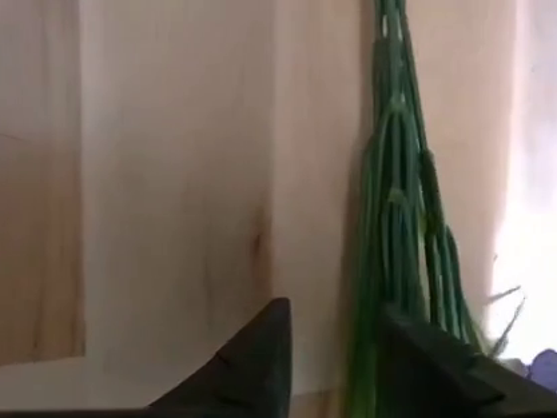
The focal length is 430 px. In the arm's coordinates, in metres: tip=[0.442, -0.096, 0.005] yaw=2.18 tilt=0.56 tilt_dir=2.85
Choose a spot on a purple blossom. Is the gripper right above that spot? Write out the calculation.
Purple blossom: pixel (550, 367)
Spot straight below the gripper: (318, 307)
Gap right in the image: about 0.109 m
Gap up in the image: about -0.034 m
Image right, in the arm's axes = (cos(yaw), sin(yaw)) = (cos(2.18), sin(2.18)) = (-0.572, 0.820)
Image up, in the arm's axes = (-sin(yaw), cos(yaw)) = (-0.820, -0.572)
Move = gap right * image right + gap up * image up = 0.109 * (-0.572, 0.820) + (-0.034) * (-0.820, -0.572) = (-0.034, 0.109) m
Target = tip + move = (0.442, -0.096) + (-0.034, 0.109) = (0.408, 0.013) m
Length of the move = sqrt((-0.034)^2 + 0.109^2) = 0.114 m
Lined up (within 0.02 m)? 0.114 >= 0.02, so no
